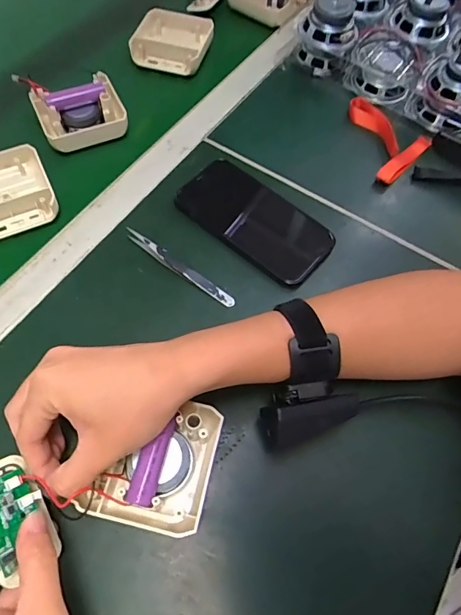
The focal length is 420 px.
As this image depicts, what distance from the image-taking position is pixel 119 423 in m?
0.259

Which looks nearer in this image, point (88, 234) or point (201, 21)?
point (88, 234)

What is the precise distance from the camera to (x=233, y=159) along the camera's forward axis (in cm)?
46.9

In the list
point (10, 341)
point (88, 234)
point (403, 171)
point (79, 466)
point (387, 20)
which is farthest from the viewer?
point (387, 20)

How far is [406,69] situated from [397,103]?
4.1 centimetres

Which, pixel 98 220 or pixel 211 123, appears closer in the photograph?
pixel 98 220

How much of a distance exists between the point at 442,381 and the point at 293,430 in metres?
0.135

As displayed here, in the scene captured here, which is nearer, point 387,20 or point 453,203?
point 453,203

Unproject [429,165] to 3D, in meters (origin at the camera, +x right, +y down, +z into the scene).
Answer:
(0.225, -0.161, 0.476)

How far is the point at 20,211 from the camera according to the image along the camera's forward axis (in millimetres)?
419

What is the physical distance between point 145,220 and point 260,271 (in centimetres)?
12.7

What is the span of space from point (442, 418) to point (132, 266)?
0.990 feet

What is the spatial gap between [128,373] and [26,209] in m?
0.254

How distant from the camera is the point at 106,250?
410 mm

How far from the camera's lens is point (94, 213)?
43.6 centimetres

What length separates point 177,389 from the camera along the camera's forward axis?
26.4cm

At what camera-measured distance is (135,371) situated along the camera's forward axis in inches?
10.28

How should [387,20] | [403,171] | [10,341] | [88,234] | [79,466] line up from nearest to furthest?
[79,466]
[10,341]
[88,234]
[403,171]
[387,20]

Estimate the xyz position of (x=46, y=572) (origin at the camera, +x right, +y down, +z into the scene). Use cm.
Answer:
(-10.8, 15.5, 24.7)

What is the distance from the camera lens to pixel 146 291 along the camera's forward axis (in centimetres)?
39.2

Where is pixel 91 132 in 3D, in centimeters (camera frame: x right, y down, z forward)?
(-15.4, -19.3, 46.6)

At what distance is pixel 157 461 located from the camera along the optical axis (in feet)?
0.959

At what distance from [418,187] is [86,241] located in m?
0.368
